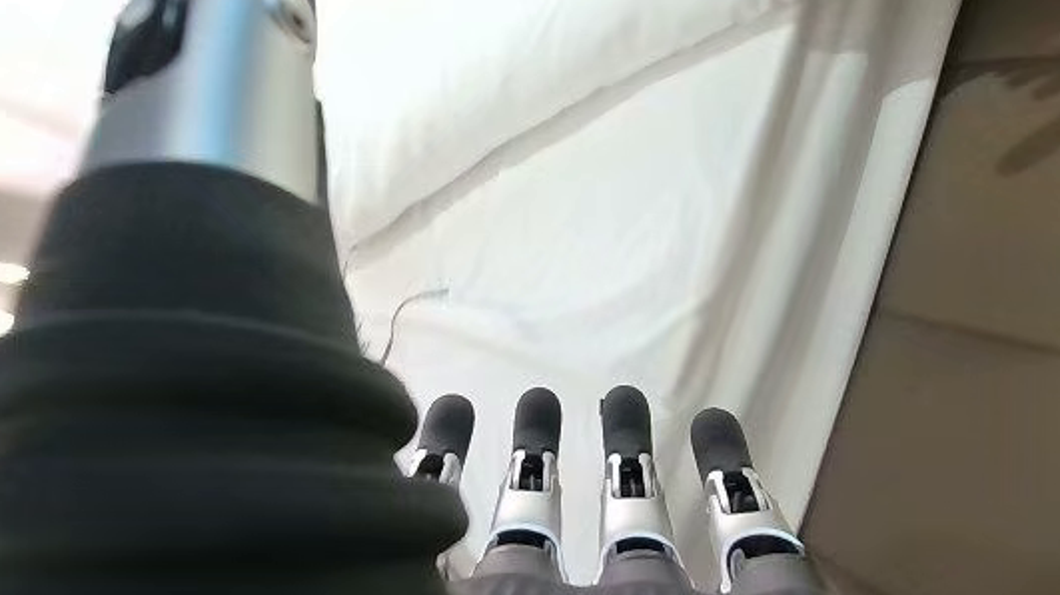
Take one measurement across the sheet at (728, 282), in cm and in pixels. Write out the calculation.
Actual span ~ 35.4 cm
Edges: (636, 87), (815, 466)
Span in pixels = sqrt((815 - 636)**2 + (466 - 87)**2) = 419 px
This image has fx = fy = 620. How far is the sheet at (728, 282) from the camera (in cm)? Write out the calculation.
Depth = focal length * actual span / span in pixels = 620 * 35.4 / 419 = 52.4 cm
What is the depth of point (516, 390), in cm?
59.7
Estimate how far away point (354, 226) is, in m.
1.017
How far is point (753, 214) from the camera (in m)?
0.470
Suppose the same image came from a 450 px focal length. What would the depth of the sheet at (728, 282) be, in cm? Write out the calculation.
Depth = focal length * actual span / span in pixels = 450 * 35.4 / 419 = 38.0 cm
